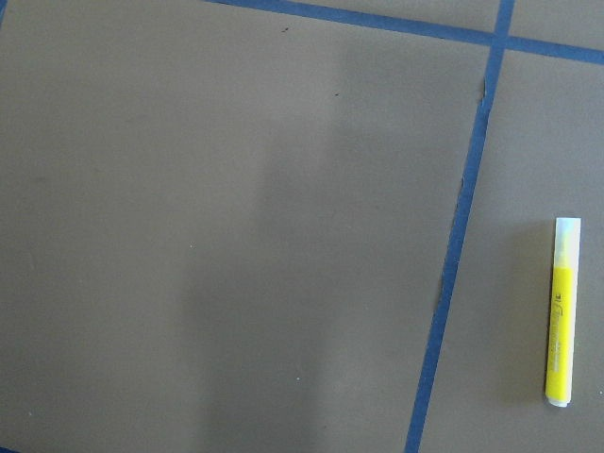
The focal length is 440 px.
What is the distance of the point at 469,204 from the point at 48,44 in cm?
36.0

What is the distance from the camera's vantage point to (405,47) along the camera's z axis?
330 millimetres

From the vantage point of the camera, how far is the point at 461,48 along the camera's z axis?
325 millimetres

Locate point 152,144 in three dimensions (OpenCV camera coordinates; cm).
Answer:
(-12.0, -6.4, 34.7)

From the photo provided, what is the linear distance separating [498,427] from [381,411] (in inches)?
3.34

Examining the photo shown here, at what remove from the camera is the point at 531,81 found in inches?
12.60

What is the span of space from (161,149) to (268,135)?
86mm

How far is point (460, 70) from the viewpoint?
0.33 m

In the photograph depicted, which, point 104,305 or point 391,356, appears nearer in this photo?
point 391,356

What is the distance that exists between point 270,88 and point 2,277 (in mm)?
268

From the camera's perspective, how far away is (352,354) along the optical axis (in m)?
0.33

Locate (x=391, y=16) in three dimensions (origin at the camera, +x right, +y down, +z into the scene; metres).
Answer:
(0.067, -0.159, 0.331)

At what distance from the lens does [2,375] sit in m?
0.36

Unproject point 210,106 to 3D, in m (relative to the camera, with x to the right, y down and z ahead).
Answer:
(-0.073, -0.094, 0.343)

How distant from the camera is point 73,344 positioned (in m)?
0.35

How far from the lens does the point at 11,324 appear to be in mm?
356

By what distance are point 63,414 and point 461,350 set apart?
0.32 m

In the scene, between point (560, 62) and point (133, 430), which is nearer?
point (560, 62)

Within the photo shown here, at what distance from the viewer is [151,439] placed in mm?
342

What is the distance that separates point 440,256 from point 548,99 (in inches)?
5.47
